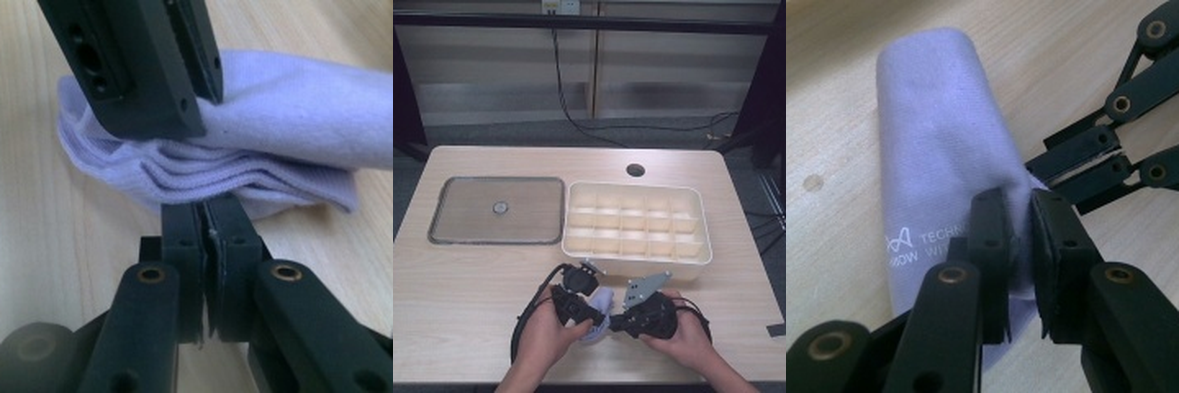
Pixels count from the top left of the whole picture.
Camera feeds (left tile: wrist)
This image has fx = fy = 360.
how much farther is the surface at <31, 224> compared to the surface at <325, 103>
How much farther the surface at <31, 224> is than the surface at <325, 103> from the camera: 31 millimeters.

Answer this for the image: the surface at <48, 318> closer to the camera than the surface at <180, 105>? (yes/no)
no

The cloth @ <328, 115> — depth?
The cloth @ <328, 115> sits 86 millimeters from the camera.

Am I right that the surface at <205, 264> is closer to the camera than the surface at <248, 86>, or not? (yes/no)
yes

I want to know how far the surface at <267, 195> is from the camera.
Seen from the camera, the surface at <267, 195> lies at a depth of 94 millimeters.

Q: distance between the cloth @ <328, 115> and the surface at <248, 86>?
The straight-line distance between the cloth @ <328, 115> and the surface at <248, 86> is 21 millimeters.

